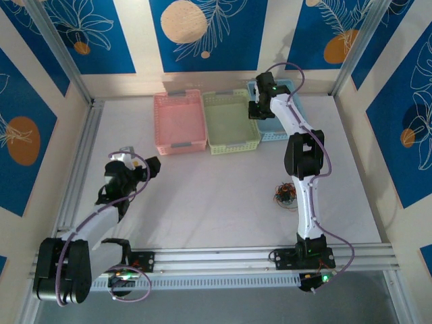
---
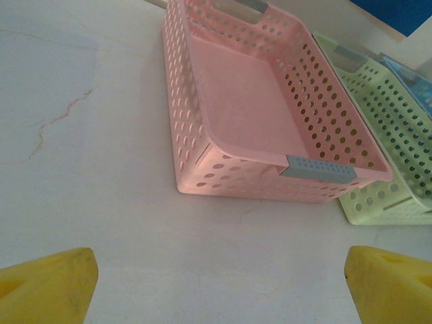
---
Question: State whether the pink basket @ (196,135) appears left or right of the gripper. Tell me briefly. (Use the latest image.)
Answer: Going by the photo, left.

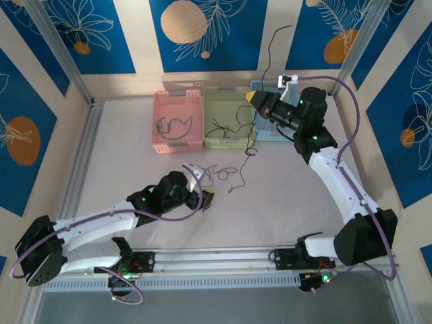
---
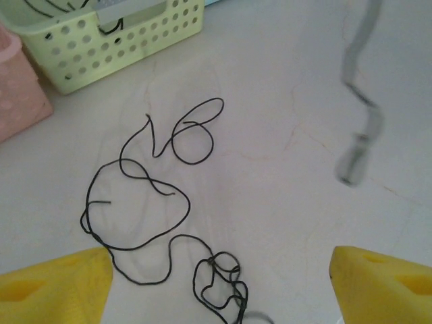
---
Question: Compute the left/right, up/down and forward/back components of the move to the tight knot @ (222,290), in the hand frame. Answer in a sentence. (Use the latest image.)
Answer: Travel 0.003 m right, 0.106 m down and 0.072 m forward.

